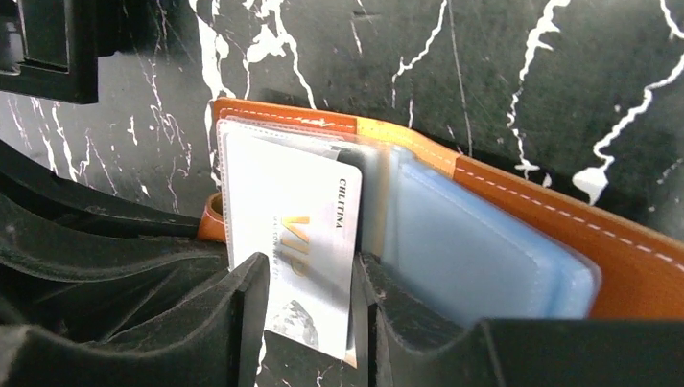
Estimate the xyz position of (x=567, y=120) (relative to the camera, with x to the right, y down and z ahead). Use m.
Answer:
(0.054, -0.018, 0.102)

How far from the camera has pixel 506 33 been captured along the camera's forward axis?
104 mm

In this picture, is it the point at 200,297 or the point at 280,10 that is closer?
the point at 200,297

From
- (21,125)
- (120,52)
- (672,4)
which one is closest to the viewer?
(672,4)

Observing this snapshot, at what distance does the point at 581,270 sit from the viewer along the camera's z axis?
93 mm

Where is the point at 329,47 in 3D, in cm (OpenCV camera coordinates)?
(-0.4, -4.7, 13.5)

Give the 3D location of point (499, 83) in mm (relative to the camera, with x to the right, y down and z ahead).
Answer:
(40, -28, 109)

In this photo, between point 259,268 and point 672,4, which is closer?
point 672,4

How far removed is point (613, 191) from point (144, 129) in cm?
20.7

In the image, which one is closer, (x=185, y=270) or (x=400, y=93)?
(x=400, y=93)

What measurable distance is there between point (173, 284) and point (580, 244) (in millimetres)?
141

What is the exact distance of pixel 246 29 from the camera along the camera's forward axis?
0.505 feet

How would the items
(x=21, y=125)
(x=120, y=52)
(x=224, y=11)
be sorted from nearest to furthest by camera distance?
(x=224, y=11), (x=120, y=52), (x=21, y=125)

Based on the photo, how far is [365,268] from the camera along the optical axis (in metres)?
0.122

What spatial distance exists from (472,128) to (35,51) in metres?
0.174

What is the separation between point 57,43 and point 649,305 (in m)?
0.217

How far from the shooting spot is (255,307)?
121mm

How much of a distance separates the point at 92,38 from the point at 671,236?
206 millimetres

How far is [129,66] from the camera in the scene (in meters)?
0.206

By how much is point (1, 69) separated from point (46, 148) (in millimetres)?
163

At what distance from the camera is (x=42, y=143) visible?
310mm

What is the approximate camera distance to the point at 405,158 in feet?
0.403

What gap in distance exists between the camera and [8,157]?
0.114 metres
